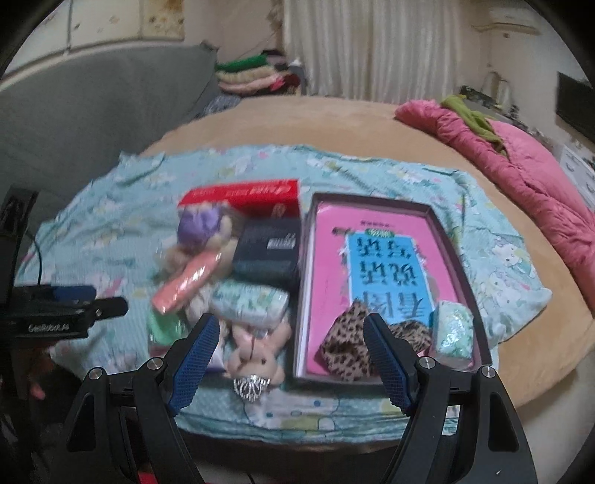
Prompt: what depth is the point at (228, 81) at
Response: 147.5 cm

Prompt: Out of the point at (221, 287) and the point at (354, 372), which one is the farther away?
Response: the point at (221, 287)

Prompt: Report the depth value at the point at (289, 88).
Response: 165.3 cm

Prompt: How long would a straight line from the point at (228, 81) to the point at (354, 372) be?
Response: 211.4 cm

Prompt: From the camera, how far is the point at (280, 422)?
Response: 18.5 cm

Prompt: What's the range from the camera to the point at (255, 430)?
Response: 18.4 cm

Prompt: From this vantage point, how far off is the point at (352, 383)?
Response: 18.4 cm

